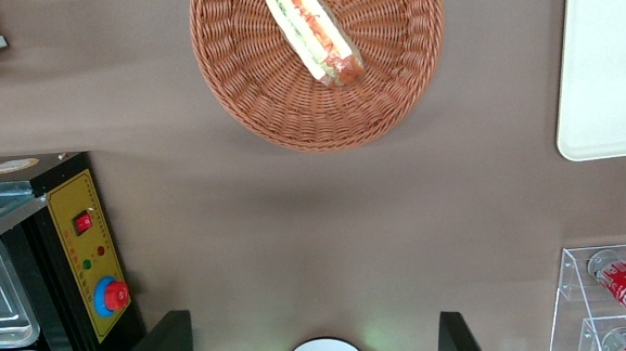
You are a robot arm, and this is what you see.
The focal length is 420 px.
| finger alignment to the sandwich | left by 34 millimeters; up by 177 millimeters |
